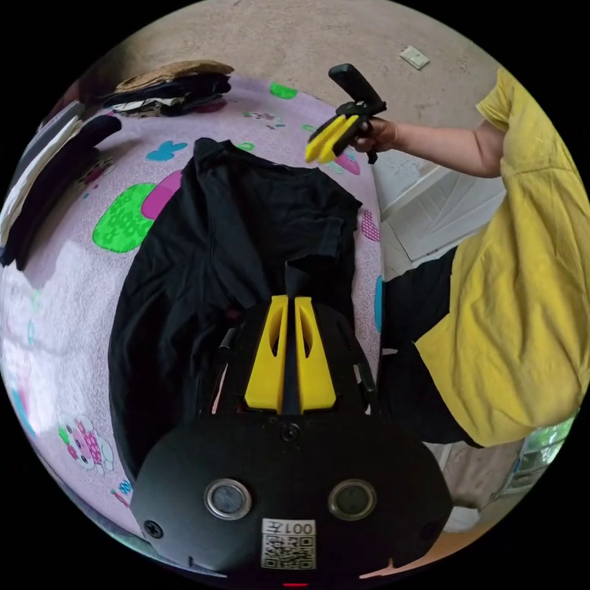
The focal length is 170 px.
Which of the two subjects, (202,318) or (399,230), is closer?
(202,318)

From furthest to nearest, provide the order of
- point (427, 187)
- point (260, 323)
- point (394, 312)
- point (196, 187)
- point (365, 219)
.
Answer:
point (427, 187) → point (365, 219) → point (394, 312) → point (196, 187) → point (260, 323)

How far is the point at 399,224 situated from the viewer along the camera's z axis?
1.65 metres

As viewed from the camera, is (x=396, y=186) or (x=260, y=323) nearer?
(x=260, y=323)

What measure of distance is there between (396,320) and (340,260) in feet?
0.50

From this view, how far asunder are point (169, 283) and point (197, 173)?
20.8 centimetres

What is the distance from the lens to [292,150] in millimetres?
387

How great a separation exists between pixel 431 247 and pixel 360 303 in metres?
1.94

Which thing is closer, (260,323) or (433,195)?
(260,323)

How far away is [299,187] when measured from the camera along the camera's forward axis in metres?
0.31

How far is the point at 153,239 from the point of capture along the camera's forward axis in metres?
0.18

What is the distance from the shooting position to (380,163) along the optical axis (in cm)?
72.7

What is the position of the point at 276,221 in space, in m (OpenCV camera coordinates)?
(-0.030, -0.116, 0.260)

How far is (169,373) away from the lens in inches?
6.08

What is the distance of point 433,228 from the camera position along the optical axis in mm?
1406

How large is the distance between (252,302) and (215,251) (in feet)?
0.25

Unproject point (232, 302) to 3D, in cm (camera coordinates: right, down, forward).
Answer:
(-7.5, 0.8, 20.2)

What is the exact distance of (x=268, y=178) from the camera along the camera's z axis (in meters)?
0.29

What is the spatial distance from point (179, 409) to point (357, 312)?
0.30 m

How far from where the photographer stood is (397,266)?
1.61 metres

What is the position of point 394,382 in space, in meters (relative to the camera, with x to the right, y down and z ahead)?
(0.166, 0.145, 0.241)

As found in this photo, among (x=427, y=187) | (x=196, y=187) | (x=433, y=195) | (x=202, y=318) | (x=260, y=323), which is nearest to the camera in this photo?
(x=260, y=323)
